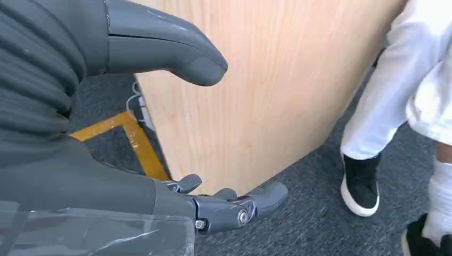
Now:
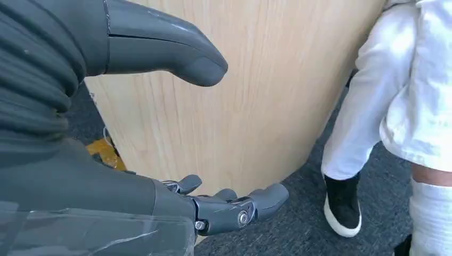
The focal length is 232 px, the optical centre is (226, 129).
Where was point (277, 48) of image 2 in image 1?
[304, 19]
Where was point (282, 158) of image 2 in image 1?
[302, 135]
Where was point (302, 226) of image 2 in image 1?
[317, 203]
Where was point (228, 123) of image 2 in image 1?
[251, 96]
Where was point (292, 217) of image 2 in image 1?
[308, 195]
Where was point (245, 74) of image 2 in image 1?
[270, 45]
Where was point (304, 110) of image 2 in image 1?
[327, 86]
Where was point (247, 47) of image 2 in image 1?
[273, 16]
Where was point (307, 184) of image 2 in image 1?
[325, 164]
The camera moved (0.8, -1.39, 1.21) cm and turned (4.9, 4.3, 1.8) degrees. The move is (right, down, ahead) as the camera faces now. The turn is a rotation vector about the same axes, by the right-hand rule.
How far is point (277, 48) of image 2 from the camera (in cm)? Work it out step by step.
Same point in image 1: (304, 19)
Lens distortion: small
Corrected for the turn = (304, 19) rotated by (-4.9, -4.3, -1.8) degrees = (280, 42)
Shift in y = 42 - 48 = -6 px, too small to triangulate
Depth ≈ 35.2 cm
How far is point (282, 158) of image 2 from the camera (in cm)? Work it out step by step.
Same point in image 1: (302, 135)
Lens distortion: small
Corrected for the turn = (302, 135) rotated by (-4.9, -4.3, -1.8) degrees = (284, 153)
Shift in y = 153 - 158 = -5 px, too small to triangulate
Depth ≈ 71.5 cm
